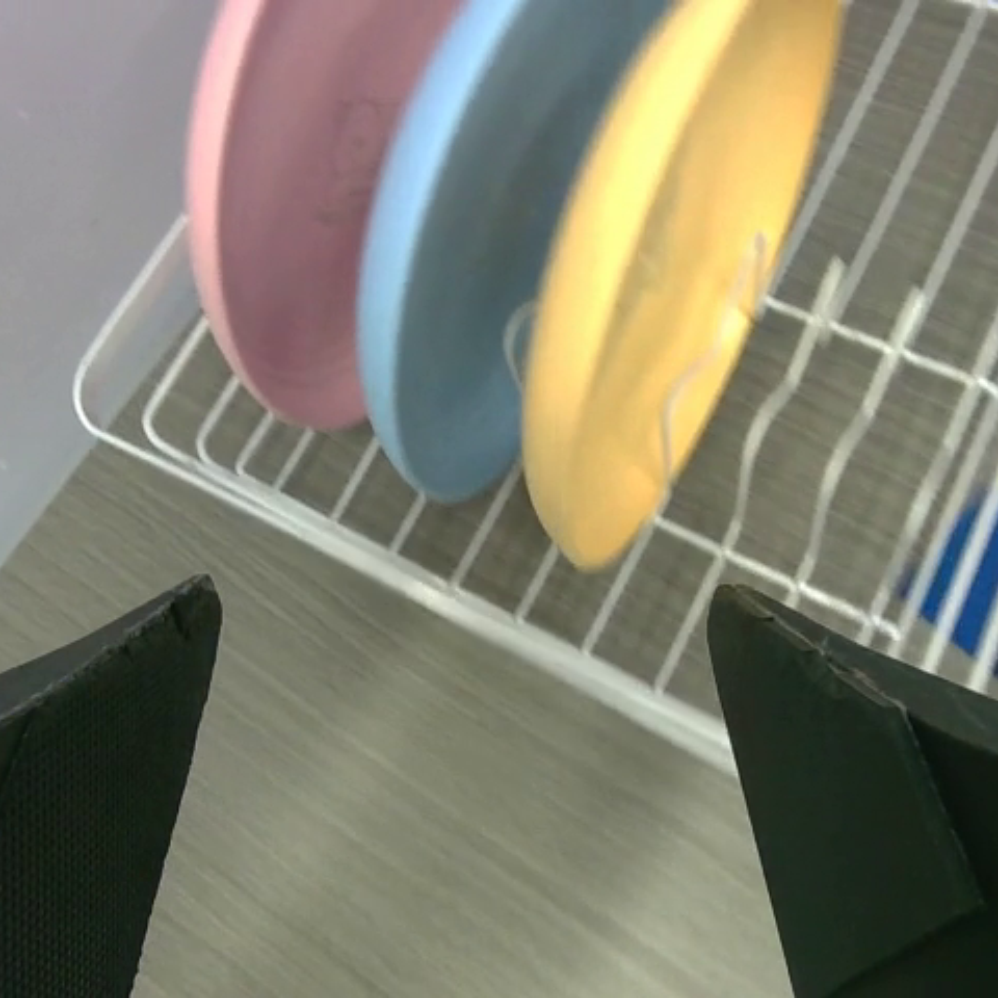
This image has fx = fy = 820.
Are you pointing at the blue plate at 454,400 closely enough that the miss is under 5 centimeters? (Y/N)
N
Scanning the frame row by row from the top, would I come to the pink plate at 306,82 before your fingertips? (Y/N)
Y
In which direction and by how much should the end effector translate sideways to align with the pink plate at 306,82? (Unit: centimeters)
Left: 5.1 centimeters
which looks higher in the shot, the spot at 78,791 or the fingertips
The fingertips
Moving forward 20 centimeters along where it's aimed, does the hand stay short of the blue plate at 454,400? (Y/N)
N
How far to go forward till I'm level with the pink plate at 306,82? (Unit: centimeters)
~17.3 centimeters
